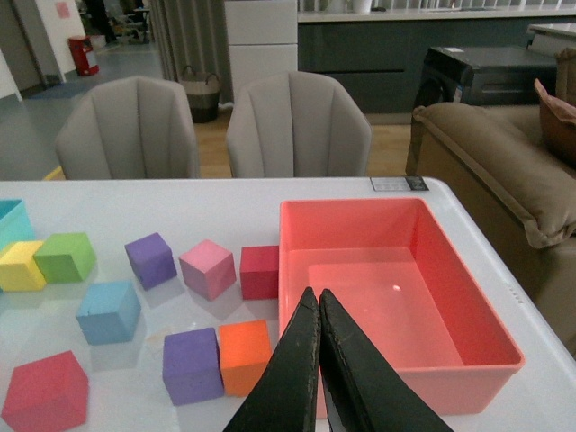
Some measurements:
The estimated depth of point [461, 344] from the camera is 46.8 cm.
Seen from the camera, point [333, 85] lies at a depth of 110.3 cm.
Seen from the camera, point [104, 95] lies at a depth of 112.4 cm.
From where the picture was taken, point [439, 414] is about 40.8 cm away.
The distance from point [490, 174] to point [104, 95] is 125.0 cm.
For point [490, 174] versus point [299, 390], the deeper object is point [490, 174].
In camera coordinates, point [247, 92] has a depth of 107.9 cm.
